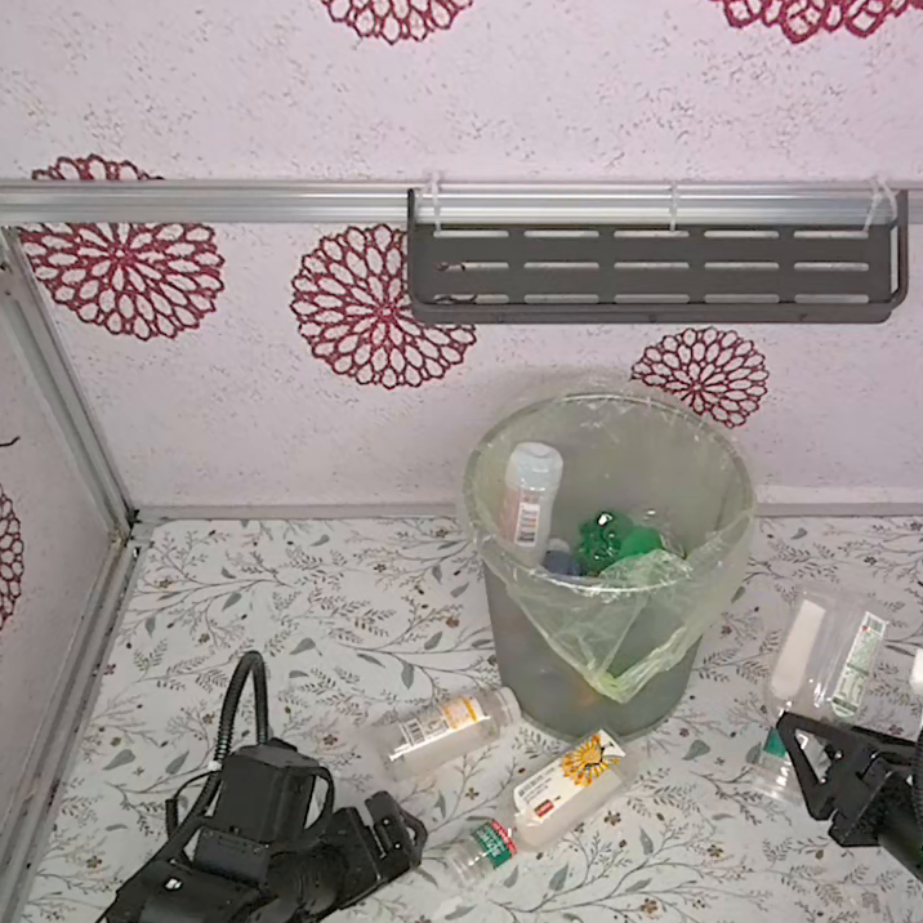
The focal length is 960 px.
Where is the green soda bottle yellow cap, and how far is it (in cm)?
(603, 538), 88.9 cm
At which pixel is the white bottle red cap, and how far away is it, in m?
(531, 484), 0.917 m
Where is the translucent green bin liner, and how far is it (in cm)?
(612, 516), 90.0 cm
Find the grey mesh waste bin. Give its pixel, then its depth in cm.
(609, 526), 89.7 cm
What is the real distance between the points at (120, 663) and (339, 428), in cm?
37.7
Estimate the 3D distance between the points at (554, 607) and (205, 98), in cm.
57.5
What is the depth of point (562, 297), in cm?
94.1
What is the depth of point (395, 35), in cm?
84.5
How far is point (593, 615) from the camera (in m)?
0.801
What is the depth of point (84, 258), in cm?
100.4
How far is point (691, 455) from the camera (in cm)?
93.4
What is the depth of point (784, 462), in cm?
123.5
